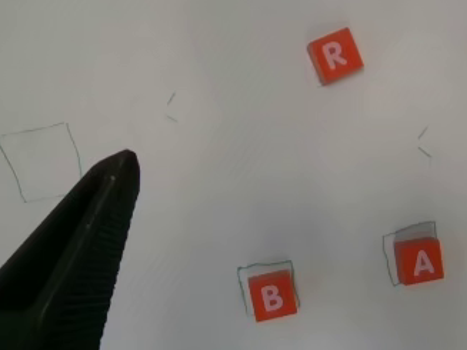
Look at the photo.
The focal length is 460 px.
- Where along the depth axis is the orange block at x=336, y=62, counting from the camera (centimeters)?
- 31.8 cm
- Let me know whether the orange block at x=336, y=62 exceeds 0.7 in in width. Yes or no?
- yes
